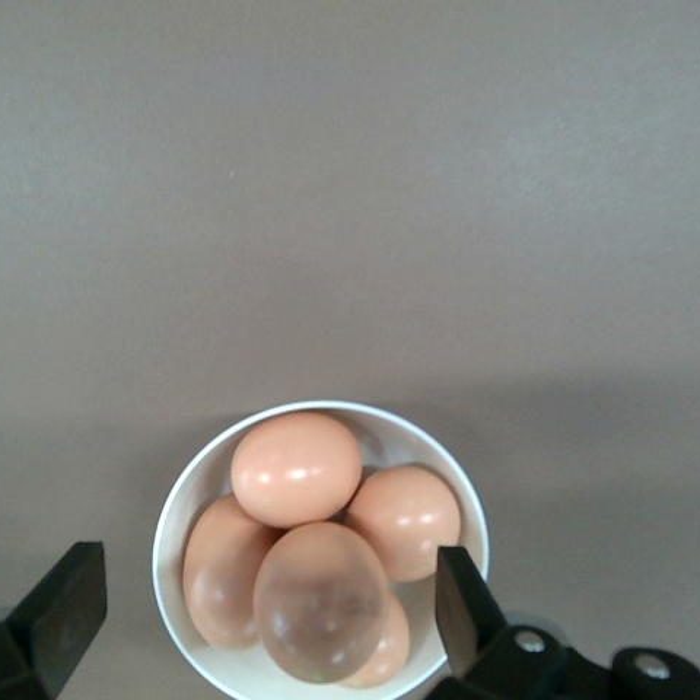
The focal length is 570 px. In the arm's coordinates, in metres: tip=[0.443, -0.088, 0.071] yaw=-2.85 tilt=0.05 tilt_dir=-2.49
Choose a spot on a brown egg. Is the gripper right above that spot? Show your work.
Brown egg: at (229, 546)
Going straight down, the gripper lands at: (275, 531)
Error right in the image ≈ -0.016 m
Error up in the image ≈ -0.008 m
Image right, in the arm's axes = (cos(yaw), sin(yaw)) = (cos(-2.85), sin(-2.85)) = (-0.958, -0.287)
Image up, in the arm's axes = (-sin(yaw), cos(yaw)) = (0.287, -0.958)
Move = error right * image right + error up * image up = -0.016 * (-0.958, -0.287) + (-0.008) * (0.287, -0.958) = (0.013, 0.012) m
New position = tip + move = (0.443, -0.088) + (0.013, 0.012) = (0.456, -0.076) m
Distance to move = sqrt(0.013^2 + 0.012^2) = 0.018 m
Lined up (within 0.02 m)? 0.018 < 0.02, so yes
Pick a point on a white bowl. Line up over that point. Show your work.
White bowl: at (245, 674)
Going straight down, the gripper lands at: (275, 531)
Error right in the image ≈ -0.012 m
Error up in the image ≈ -0.058 m
Image right, in the arm's axes = (cos(yaw), sin(yaw)) = (cos(-2.85), sin(-2.85)) = (-0.958, -0.287)
Image up, in the arm's axes = (-sin(yaw), cos(yaw)) = (0.287, -0.958)
Move = error right * image right + error up * image up = -0.012 * (-0.958, -0.287) + (-0.058) * (0.287, -0.958) = (-0.005, 0.059) m
New position = tip + move = (0.443, -0.088) + (-0.005, 0.059) = (0.438, -0.029) m
Distance to move = sqrt((-0.005)^2 + 0.059^2) = 0.059 m
Lined up to begin with (within 0.02 m)? 0.059 >= 0.02, so no
